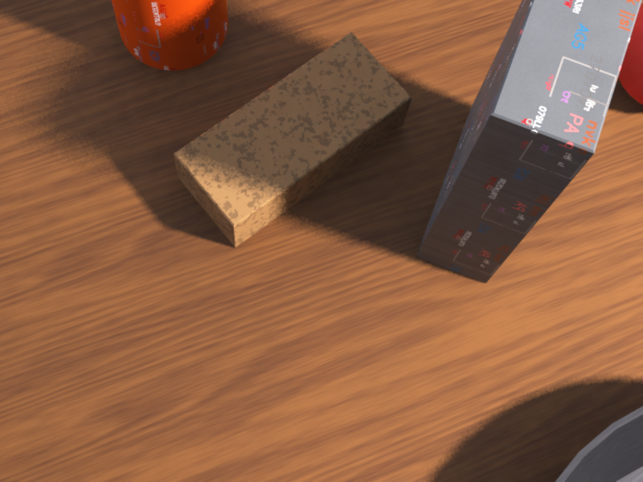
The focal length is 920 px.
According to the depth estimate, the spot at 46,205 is 49 centimeters from the camera.
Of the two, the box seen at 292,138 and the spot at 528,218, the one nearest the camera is the spot at 528,218.
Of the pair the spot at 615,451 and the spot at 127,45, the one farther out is the spot at 127,45.
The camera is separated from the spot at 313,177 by 48 centimeters.
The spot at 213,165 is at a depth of 46 centimeters.
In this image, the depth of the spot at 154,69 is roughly 52 centimeters.
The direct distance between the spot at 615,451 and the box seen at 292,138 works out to 22 centimeters.
